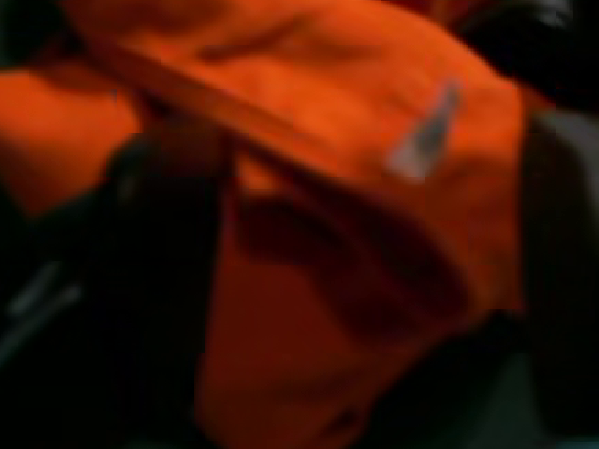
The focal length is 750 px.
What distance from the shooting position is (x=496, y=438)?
0.219 m

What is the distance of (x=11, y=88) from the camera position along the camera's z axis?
0.529ft

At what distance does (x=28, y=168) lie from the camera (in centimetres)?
15.8

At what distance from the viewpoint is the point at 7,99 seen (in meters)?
0.160

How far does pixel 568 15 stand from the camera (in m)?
0.170

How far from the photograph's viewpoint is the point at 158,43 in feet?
0.516

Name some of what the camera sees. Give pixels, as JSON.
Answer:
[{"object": "shirt", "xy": [326, 81]}]

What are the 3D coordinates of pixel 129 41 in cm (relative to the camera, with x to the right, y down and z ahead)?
(-3.4, -3.7, 15.8)

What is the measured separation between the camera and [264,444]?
17.7cm

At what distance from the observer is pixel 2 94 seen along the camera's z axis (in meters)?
0.161
